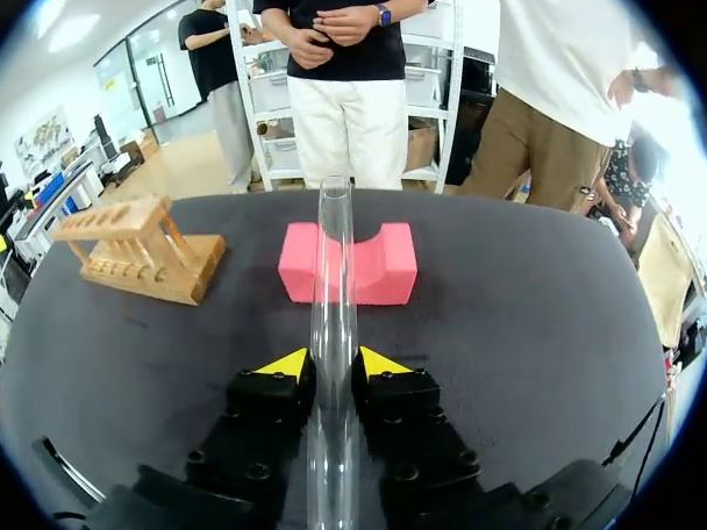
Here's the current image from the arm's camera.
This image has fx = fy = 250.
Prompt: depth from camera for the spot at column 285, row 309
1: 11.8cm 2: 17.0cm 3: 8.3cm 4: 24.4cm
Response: 2

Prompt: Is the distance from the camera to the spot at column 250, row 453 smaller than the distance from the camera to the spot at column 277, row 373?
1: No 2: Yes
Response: 2

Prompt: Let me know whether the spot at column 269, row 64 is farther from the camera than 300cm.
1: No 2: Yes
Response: 1

